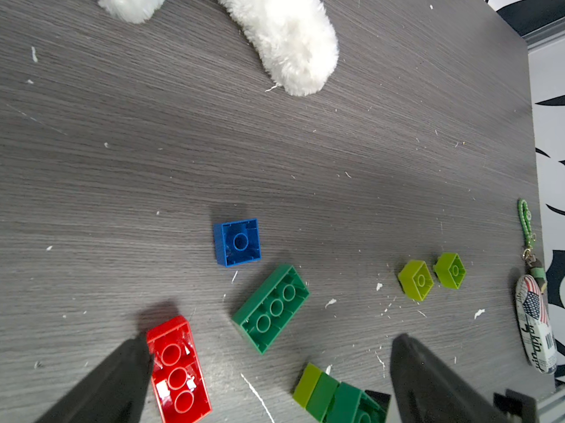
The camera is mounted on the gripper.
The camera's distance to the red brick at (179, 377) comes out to 197 mm.
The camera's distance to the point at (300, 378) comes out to 275 mm.
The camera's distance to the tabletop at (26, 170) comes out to 167 mm.
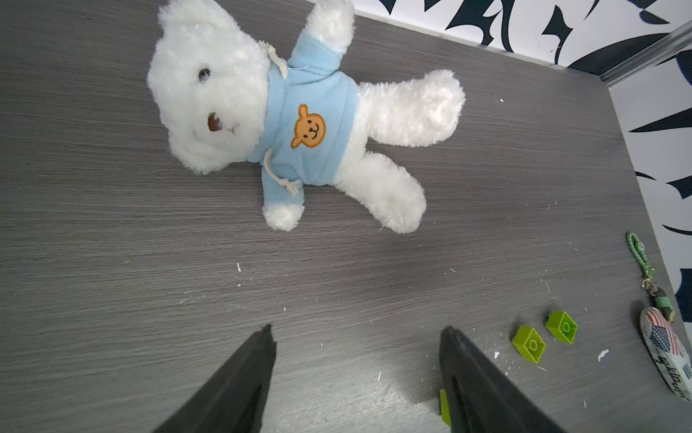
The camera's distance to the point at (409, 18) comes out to 454 mm.
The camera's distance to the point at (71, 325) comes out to 217 mm.
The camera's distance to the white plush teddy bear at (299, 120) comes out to 234 mm.
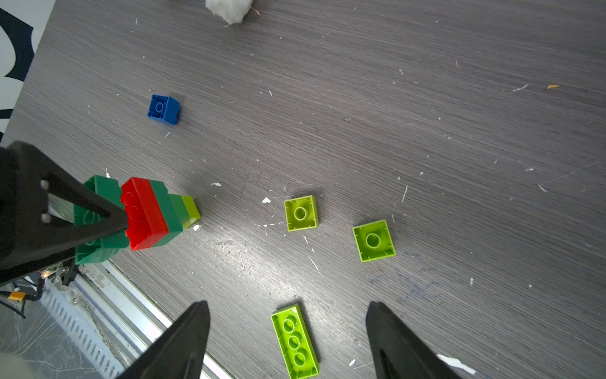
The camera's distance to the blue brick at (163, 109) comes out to 297 mm.
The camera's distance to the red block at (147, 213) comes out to 217 mm.
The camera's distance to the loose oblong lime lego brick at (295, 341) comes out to 232 mm.
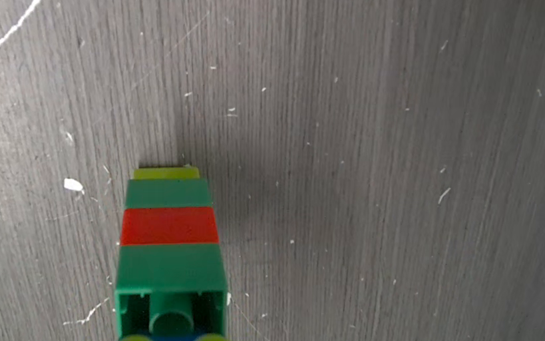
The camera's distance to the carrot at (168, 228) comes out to 149 mm.
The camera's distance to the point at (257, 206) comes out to 237 mm.
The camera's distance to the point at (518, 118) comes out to 247 mm.
